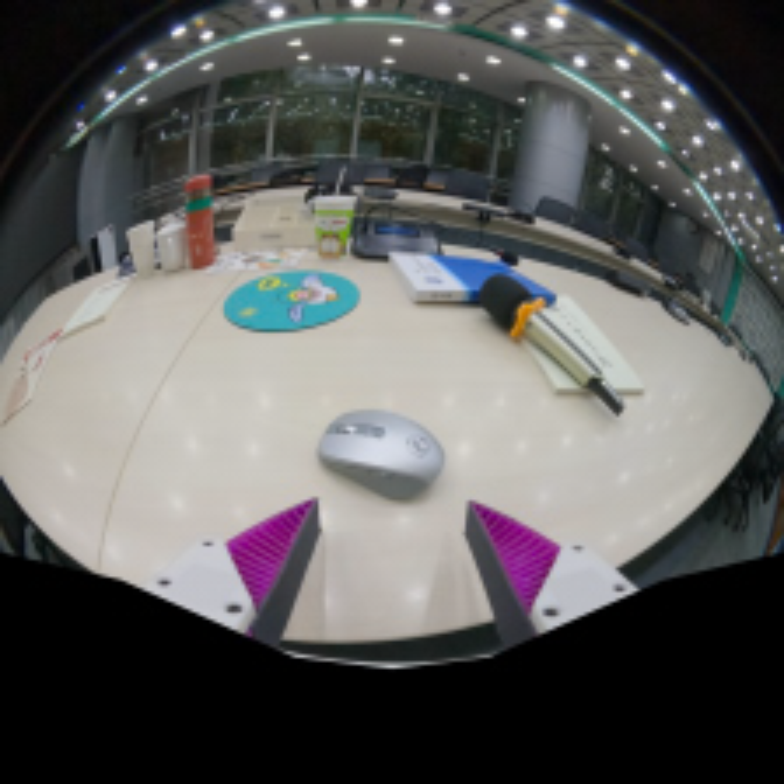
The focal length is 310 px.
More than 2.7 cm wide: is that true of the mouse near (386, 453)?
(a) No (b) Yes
(b) Yes
